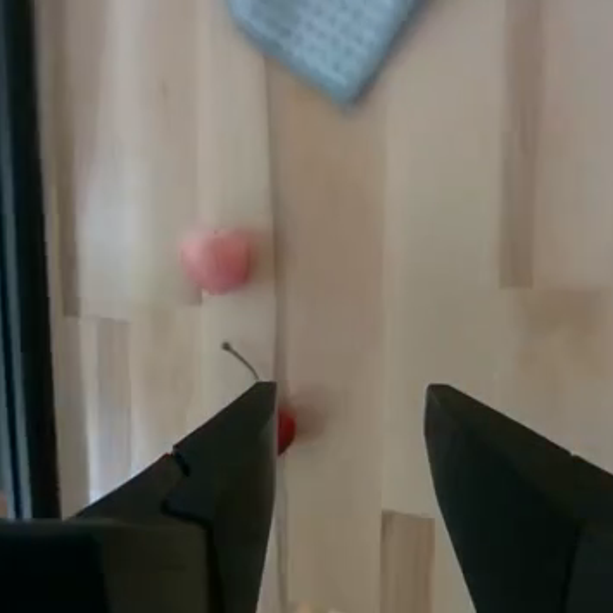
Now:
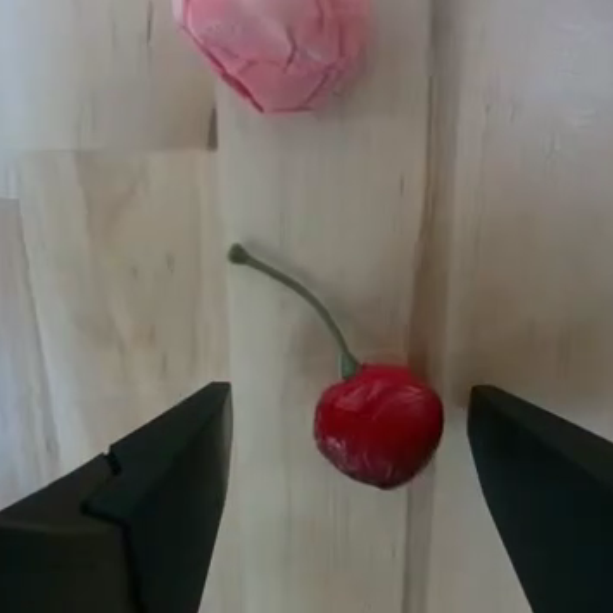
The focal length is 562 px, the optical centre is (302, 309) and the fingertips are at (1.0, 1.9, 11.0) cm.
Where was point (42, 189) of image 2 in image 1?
[137, 320]
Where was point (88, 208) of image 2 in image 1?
[154, 330]
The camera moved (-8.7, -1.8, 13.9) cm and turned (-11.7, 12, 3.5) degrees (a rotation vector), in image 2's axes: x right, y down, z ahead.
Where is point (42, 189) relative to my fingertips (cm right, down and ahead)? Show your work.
In image 1: (137, 320)
Lens distortion: small
Without the rotation = (137, 320) rotated by (11.7, -12, -3.5) degrees = (-8, 215)
Disparity in x = -8 − 42 = -50 px
Pixels from centre = -8 − 302 = -310 px
Depth = (focal length × move right − pixels from centre × move ahead) ÷ disparity = (562 × (-8.7) − (-310) × 13.9) ÷ (-50) = (-4889.4 − (-4309)) ÷ (-50) = -580.4 ÷ (-50) = 11.6 cm
Right of the camera = (x − centre x) × depth ÷ focal length = (42 − 302) × 11.6 ÷ 562 = -5.4 cm
Down from the camera = (y − centre y) × depth ÷ focal length = (189 − 309) × 11.6 ÷ 562 = -2.5 cm
From the fingertips = (right, down, depth) − fingertips = (-5.4, -2.5, 11.6) − (1.0, 1.9, 11.0) = (-6.4, -4.4, 0.6) cm
Between the fingers? no
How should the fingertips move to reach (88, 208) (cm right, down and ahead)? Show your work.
In image 1: (154, 330)
Lens distortion: small
Without the rotation = (154, 330) rotated by (11.7, -12, -3.5) degrees = (14, 225)
Disparity in x = 14 − 88 = -74 px
Pixels from centre = 14 − 302 = -288 px
Depth = (focal length × move right − pixels from centre × move ahead) ÷ disparity = (562 × (-8.7) − (-288) × 13.9) ÷ (-74) = (-4889.4 − (-4003.2)) ÷ (-74) = -886.2 ÷ (-74) = 12.0 cm
Right of the camera = (x − centre x) × depth ÷ focal length = (88 − 302) × 12.0 ÷ 562 = -4.6 cm
Down from the camera = (y − centre y) × depth ÷ focal length = (208 − 309) × 12.0 ÷ 562 = -2.2 cm
From the fingertips = (right, down, depth) − fingertips = (-4.6, -2.2, 12.0) − (1.0, 1.9, 11.0) = (-5.6, -4.1, 1.0) cm
Between the fingers? no
